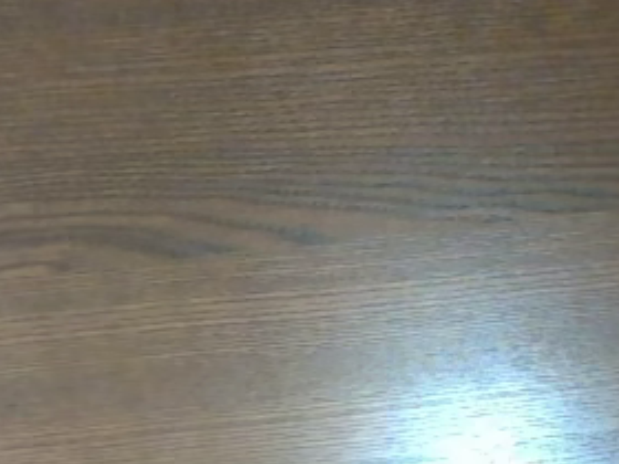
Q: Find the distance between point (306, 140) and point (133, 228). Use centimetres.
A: roughly 7.4cm
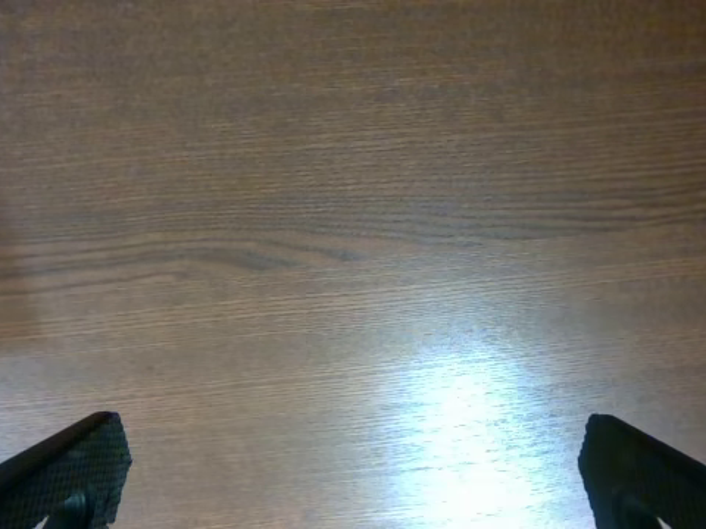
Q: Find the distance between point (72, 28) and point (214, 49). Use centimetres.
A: roughly 7.0cm
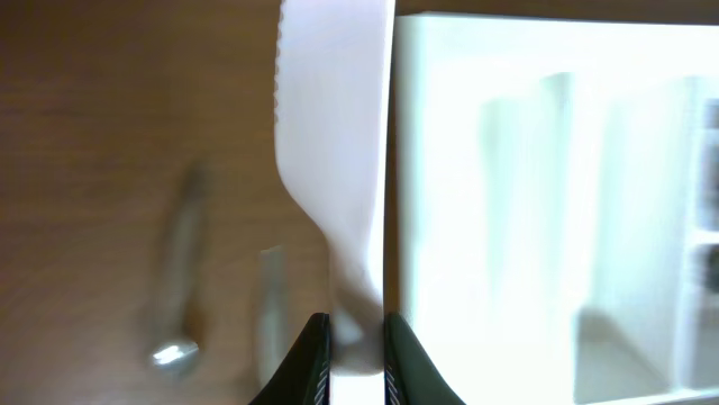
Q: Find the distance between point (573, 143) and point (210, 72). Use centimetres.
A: roughly 23.0cm
